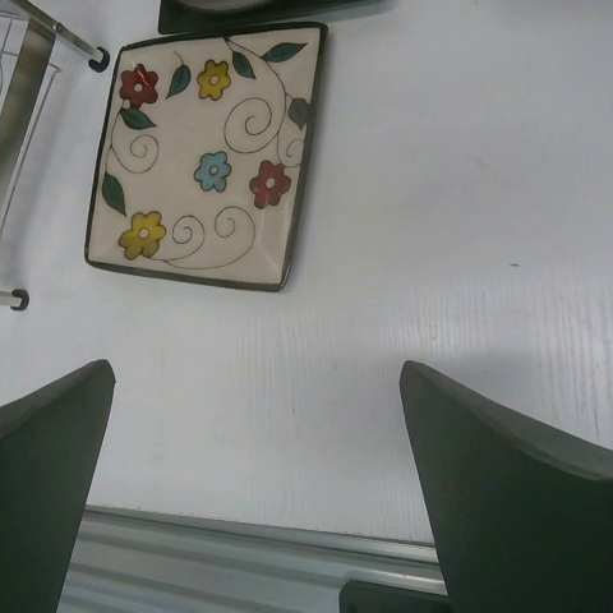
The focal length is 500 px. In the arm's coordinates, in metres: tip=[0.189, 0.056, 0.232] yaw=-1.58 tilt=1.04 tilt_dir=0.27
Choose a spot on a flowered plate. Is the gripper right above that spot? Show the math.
Flowered plate: at (202, 165)
Going straight down, the gripper lands at: (393, 364)
Error right in the image ≈ -0.153 m
Error up in the image ≈ 0.170 m
Image right, in the arm's axes = (cos(yaw), sin(yaw)) = (cos(-1.58), sin(-1.58)) = (-0.009, -1.000)
Image up, in the arm's axes = (-sin(yaw), cos(yaw)) = (1.000, -0.009)
Move = error right × image right + error up × image up = -0.153 × (-0.009, -1.000) + 0.170 × (1.000, -0.009) = (0.171, 0.151) m
Goal = tip + move = (0.189, 0.056) + (0.171, 0.151) = (0.360, 0.207) m
Distance to move = √(0.171² + 0.151²) = 0.228 m
Lined up (within 0.02 m)? 0.228 ≥ 0.02, so no
